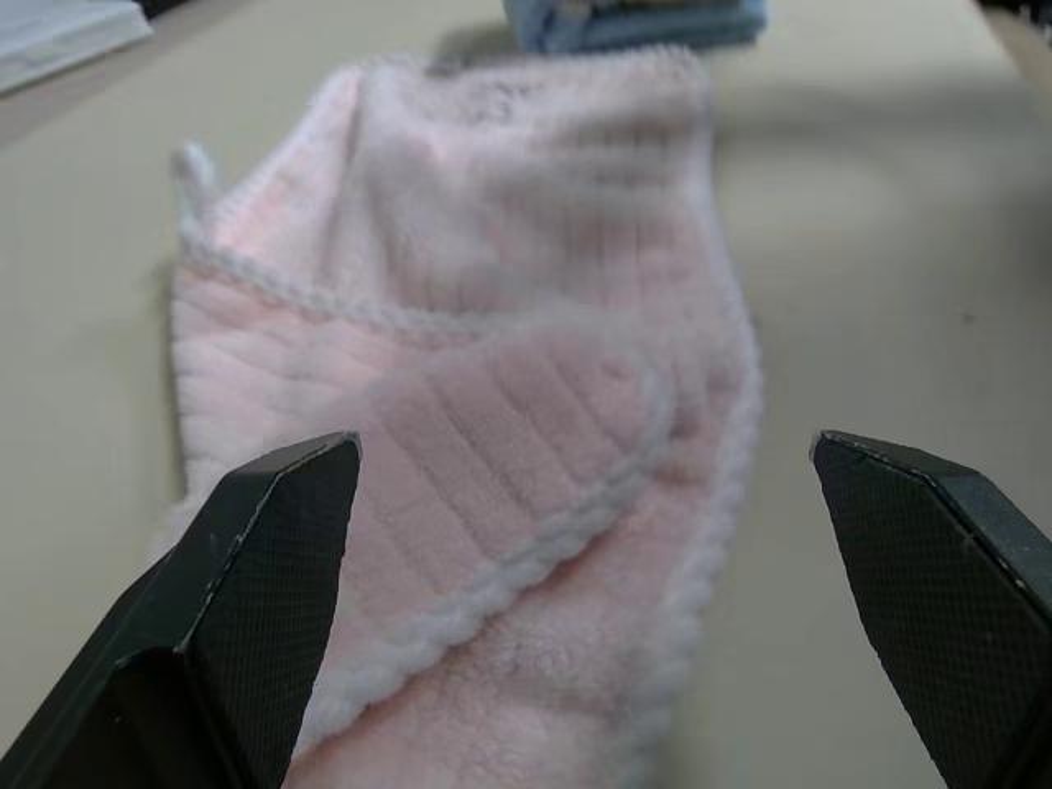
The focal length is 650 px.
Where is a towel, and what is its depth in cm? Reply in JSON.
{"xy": [472, 272], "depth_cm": 22.9}
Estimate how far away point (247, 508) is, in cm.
6.9
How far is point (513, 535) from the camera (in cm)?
14.6
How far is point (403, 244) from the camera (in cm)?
24.6
